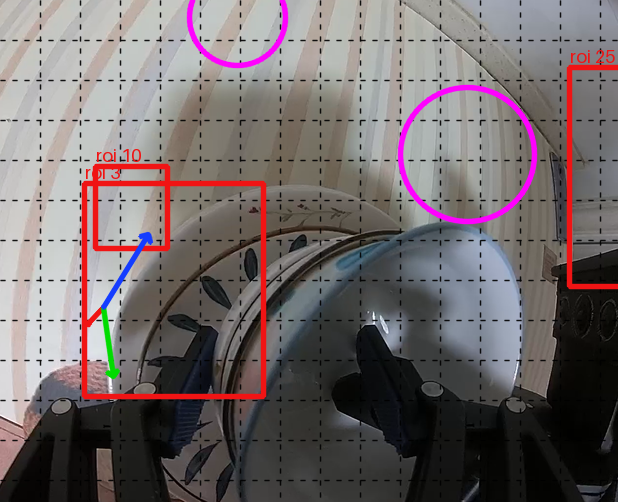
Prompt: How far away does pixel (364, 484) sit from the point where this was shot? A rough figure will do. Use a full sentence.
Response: From the lens, pixel (364, 484) is about 10 centimetres away.

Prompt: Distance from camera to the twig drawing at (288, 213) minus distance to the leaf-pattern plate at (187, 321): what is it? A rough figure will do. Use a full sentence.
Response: The distance from the camera to the twig drawing at (288, 213) exceeds that to the leaf-pattern plate at (187, 321) by 2 centimetres.

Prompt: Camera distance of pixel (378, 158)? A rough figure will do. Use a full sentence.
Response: From the viewpoint of this photo, pixel (378, 158) is 21 centimetres away.

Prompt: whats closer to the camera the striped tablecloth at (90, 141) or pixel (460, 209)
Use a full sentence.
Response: When the striped tablecloth at (90, 141) and pixel (460, 209) are compared by distance to the camera, the closer is the striped tablecloth at (90, 141).

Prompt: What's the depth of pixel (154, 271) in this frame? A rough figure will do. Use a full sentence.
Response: Measured from the camera, pixel (154, 271) is 12 centimetres away.

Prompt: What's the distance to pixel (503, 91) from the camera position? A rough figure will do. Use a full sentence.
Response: Pixel (503, 91) appears at a camera distance of 31 centimetres.

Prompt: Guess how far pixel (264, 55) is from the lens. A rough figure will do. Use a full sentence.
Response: The range from the camera to pixel (264, 55) is 18 centimetres.

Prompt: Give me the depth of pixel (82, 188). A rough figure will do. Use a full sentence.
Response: Relative to the camera, pixel (82, 188) sits at a depth of 13 centimetres.

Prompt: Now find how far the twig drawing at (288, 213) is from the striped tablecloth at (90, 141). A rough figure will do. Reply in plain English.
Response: Straight-line distance, the striped tablecloth at (90, 141) to the twig drawing at (288, 213): 13 centimetres.

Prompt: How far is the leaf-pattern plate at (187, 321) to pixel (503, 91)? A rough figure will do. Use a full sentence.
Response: A straight line from the leaf-pattern plate at (187, 321) to pixel (503, 91) would be 46 centimetres long.

